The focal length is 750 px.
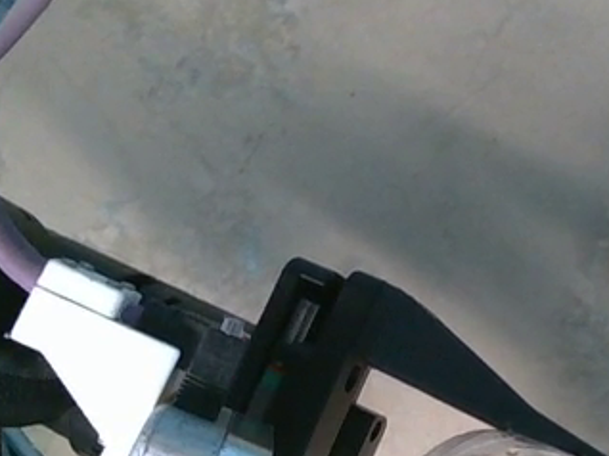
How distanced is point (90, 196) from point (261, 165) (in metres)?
0.134

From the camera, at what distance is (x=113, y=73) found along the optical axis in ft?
1.833

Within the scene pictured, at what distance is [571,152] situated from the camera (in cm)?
37.6

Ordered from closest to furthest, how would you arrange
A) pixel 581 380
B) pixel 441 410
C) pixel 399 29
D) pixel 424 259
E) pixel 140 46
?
pixel 581 380
pixel 441 410
pixel 424 259
pixel 399 29
pixel 140 46

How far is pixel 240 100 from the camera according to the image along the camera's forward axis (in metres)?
0.495

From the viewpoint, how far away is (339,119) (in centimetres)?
45.2

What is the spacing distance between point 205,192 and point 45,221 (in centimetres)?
13.4

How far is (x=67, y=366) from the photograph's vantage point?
14.6cm

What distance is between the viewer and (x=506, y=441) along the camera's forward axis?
0.184 m

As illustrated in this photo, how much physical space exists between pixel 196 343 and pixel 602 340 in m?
0.251

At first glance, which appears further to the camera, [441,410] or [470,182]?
[470,182]

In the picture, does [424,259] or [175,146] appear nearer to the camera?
[424,259]

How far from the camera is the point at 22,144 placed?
584 millimetres

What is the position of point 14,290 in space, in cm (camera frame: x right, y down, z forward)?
(-7.1, 1.6, 19.7)

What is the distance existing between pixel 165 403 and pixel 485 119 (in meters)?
0.305

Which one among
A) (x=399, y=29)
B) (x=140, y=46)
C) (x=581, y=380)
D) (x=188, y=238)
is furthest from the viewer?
(x=140, y=46)

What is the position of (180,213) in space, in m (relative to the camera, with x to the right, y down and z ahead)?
(-0.076, -0.008, 0.491)

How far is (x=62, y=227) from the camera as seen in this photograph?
540 millimetres

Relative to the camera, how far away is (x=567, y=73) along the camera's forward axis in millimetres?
389

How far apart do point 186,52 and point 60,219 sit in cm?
14.3

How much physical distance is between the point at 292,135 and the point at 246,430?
340 millimetres

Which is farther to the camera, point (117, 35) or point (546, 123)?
point (117, 35)

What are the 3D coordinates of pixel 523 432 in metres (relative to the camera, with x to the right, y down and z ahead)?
(0.056, 0.052, 0.184)
